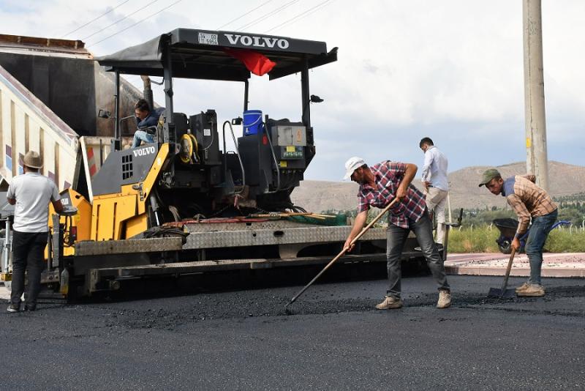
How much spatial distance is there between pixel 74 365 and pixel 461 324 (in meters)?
2.73

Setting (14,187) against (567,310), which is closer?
(567,310)

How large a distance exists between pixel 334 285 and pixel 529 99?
13.8 feet

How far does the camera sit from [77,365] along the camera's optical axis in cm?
491

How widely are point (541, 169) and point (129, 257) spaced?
597 cm

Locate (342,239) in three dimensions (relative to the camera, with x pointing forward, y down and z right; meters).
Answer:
(9.30, 0.48, 0.56)

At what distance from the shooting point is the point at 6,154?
11.4 metres

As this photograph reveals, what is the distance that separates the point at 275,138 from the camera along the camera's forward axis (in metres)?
9.25

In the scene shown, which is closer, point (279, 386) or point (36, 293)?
point (279, 386)

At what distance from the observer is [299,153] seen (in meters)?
9.32

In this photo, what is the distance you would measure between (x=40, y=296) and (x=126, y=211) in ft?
4.10

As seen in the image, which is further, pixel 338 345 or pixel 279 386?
pixel 338 345

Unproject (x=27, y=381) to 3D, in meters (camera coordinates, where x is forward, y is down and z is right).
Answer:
(4.55, 1.01, -1.44)

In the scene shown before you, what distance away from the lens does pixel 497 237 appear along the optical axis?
575 inches

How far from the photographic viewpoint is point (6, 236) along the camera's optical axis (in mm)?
9867

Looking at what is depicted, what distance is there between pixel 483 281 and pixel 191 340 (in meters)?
4.67

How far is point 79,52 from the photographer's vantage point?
41.3ft

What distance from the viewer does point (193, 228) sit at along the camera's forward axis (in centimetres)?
865

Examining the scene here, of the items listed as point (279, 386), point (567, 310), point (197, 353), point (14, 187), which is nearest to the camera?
point (279, 386)

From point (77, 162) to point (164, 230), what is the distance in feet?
6.26

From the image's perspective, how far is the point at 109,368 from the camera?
4.80 metres

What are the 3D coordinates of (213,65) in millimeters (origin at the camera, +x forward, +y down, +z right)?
(9773, -1518, -919)

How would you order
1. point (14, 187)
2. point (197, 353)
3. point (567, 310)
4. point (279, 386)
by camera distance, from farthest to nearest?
point (14, 187)
point (567, 310)
point (197, 353)
point (279, 386)
